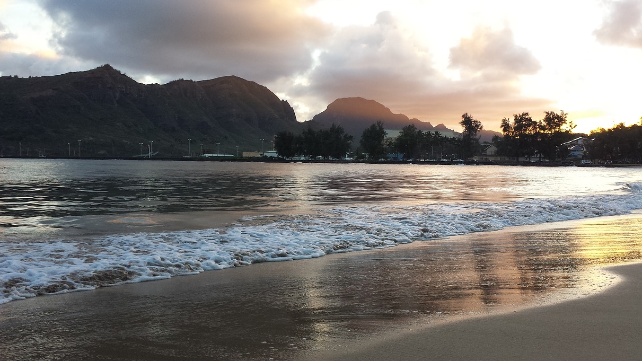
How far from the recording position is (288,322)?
4.81m

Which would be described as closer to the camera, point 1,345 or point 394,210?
point 1,345

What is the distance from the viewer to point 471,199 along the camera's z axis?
872 inches

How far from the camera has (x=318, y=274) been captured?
7283 millimetres

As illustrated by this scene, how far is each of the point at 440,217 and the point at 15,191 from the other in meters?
23.5

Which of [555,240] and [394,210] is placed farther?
[394,210]

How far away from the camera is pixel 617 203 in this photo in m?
20.4

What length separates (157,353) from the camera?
3.97m

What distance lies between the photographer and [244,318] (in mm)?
4932

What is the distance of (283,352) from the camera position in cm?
401

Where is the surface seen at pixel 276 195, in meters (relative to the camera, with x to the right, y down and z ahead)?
(-2.34, 0.81, 23.90)

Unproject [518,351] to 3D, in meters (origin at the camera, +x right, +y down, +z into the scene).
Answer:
(1.73, 1.50, 4.04)

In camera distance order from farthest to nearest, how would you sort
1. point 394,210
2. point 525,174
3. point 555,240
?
point 525,174 > point 394,210 > point 555,240

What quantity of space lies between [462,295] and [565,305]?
116 centimetres

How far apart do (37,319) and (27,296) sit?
1.21m

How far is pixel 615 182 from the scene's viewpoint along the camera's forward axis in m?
40.1

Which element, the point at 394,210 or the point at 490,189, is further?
the point at 490,189

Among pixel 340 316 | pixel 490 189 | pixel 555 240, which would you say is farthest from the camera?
pixel 490 189

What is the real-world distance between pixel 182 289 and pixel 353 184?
101 feet

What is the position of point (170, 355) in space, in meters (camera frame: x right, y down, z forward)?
(-1.30, 1.51, 3.94)

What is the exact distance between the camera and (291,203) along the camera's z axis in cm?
1958

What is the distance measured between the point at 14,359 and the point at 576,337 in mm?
5032

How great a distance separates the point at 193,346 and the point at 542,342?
10.5ft
